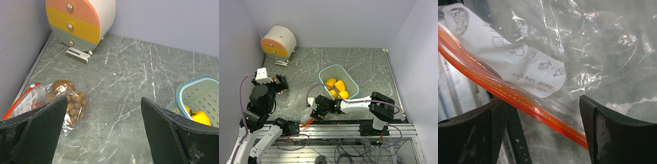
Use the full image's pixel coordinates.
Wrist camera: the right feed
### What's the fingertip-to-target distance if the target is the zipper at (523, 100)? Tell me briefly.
Around 2.7 cm to the zipper at (523, 100).

